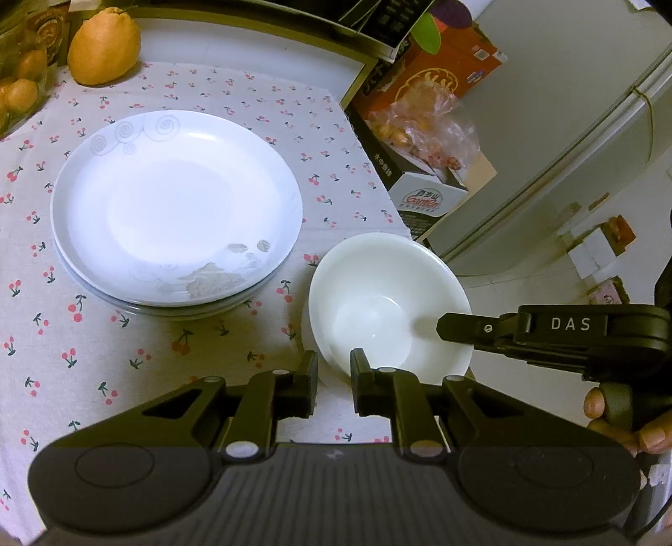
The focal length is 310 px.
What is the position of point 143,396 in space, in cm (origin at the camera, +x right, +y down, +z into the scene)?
(-10.7, 6.2, 14.5)

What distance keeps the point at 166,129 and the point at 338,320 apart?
0.200 meters

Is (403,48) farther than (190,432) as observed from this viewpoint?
Yes

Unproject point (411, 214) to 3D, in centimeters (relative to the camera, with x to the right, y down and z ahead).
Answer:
(18.7, -17.0, 72.0)

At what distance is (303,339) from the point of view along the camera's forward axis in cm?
19.4

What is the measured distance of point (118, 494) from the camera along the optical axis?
37 millimetres

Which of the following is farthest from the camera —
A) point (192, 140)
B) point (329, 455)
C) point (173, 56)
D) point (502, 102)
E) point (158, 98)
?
point (502, 102)

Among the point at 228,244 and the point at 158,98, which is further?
the point at 158,98

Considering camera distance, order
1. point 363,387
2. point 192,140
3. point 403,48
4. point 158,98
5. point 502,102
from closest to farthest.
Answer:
1. point 363,387
2. point 192,140
3. point 158,98
4. point 403,48
5. point 502,102

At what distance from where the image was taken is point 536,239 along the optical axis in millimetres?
865

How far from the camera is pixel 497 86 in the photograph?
571mm

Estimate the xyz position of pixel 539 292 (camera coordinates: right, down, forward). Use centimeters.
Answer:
(100.0, 3.1, 128.0)

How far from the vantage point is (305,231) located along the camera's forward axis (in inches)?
10.44

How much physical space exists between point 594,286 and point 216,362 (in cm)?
271.5

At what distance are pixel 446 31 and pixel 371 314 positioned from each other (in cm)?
56.7

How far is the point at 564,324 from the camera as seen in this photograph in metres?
0.112

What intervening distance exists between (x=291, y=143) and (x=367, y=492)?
341mm

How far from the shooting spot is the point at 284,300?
8.76 inches

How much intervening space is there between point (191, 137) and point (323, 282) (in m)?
0.160

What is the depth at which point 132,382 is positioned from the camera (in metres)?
0.145

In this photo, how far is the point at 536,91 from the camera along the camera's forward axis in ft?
1.645

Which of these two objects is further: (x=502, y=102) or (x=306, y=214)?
(x=502, y=102)

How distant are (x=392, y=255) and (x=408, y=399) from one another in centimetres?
14.4
